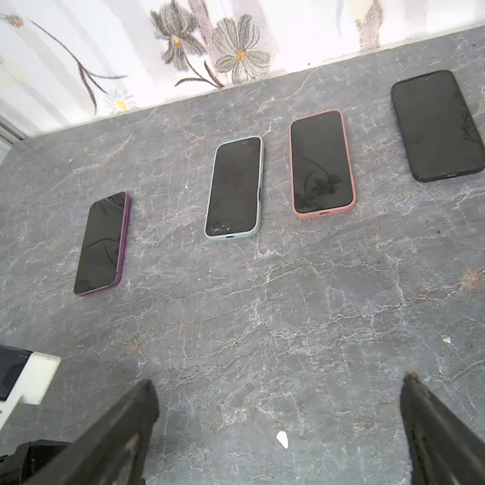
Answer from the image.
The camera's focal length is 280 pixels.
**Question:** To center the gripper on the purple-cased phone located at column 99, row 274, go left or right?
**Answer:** The purple-cased phone located at column 99, row 274 is positioned to the gripper's left.

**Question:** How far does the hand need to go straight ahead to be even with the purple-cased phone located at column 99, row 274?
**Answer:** The forward offset of the purple-cased phone located at column 99, row 274 from the gripper's fingertips along the tool axis is 0.260 meters.

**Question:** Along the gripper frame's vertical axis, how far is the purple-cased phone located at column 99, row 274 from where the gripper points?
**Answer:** For the arm to point straight at the purple-cased phone located at column 99, row 274, its up/down shift in the end effector's frame is 0.128 meters down.

